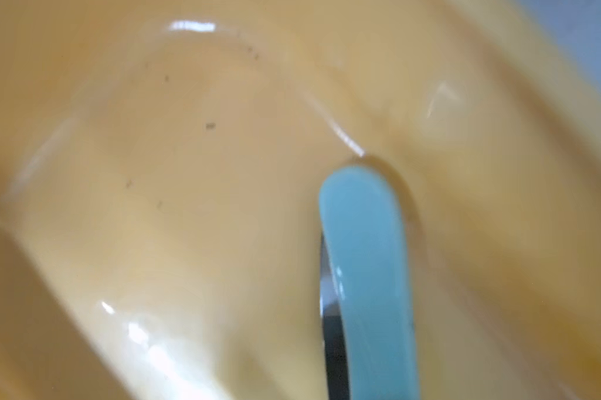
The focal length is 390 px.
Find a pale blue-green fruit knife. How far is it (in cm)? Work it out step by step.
Position in the image: (363, 255)
Edge pixels: (325, 357), (415, 349)
Size in the image = √((415 − 325)² + (357 − 349)²) = 90 px
Physical size ≈ 2.5 cm
Distance = focal length × physical size / size in the image = 390 × 2.5 / 90 = 10.8 cm
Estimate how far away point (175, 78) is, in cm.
12.2
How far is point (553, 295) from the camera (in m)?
0.12
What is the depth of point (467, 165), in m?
0.12
